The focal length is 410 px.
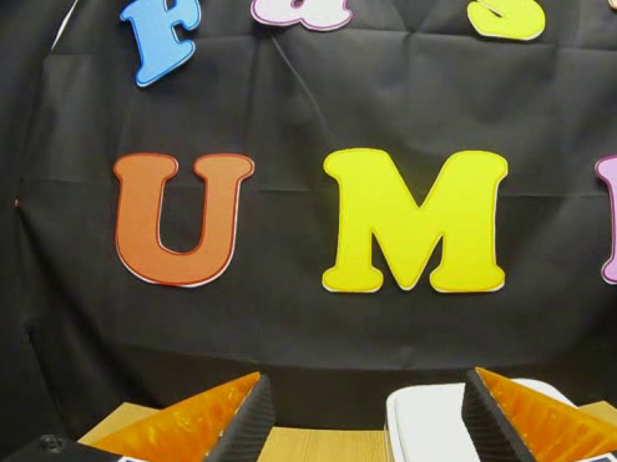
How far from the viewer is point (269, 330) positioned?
2.236 feet

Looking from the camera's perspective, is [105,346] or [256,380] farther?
[105,346]

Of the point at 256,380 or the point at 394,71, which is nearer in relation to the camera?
the point at 256,380

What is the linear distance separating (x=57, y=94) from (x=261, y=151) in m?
0.47

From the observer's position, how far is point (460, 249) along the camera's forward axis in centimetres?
65.5

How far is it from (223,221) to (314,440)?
0.48 metres

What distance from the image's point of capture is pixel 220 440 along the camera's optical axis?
0.10 metres

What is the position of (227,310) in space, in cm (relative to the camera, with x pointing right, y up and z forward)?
(-14.8, -16.1, 68.5)

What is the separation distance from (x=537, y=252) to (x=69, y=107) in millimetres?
970

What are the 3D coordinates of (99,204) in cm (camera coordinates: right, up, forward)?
(-41.0, 5.0, 69.1)

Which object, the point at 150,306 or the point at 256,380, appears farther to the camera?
the point at 150,306

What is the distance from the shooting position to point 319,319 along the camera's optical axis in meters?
0.68

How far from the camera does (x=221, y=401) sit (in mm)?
122

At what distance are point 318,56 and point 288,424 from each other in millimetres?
798

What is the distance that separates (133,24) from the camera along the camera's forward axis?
27.13 inches

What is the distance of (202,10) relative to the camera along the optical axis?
691mm

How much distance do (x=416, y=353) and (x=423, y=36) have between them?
2.243ft

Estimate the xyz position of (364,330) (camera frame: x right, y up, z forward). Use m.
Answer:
(0.094, -0.201, 0.673)

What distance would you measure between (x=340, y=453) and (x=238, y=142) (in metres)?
0.66

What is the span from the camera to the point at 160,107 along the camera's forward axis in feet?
2.29

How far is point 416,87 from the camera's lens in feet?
2.17
